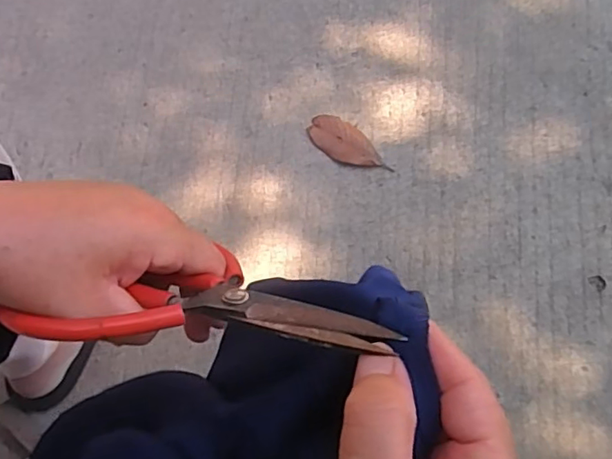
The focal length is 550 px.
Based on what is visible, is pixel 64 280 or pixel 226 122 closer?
pixel 64 280

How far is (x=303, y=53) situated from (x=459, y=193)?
1.043 feet

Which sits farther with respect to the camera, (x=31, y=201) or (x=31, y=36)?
(x=31, y=36)

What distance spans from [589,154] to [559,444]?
404 mm

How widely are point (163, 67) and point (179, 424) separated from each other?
589 mm

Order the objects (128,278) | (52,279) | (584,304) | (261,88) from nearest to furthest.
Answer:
(52,279)
(128,278)
(584,304)
(261,88)

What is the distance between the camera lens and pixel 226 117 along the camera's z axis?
2.682 ft

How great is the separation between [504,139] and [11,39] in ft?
2.54

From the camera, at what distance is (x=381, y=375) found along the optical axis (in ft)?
0.68

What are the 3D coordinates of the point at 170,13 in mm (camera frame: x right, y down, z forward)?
(-215, -342, 861)

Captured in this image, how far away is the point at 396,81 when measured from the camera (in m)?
0.83

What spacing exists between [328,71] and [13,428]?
64.7cm

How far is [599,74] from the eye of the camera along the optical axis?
0.84 meters

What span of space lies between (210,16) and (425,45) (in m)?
0.34

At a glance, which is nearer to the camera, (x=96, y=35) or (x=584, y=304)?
(x=584, y=304)

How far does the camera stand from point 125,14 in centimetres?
86.3

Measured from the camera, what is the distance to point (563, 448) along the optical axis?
0.72 m

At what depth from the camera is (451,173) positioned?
2.608 ft

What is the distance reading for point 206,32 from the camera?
85.1 cm

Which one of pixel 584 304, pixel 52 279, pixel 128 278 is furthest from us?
pixel 584 304

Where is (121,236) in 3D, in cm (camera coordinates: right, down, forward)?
(-8.1, 0.3, 24.4)

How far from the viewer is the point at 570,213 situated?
78.2 cm

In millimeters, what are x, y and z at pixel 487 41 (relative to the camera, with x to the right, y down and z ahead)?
(279, -291, 841)
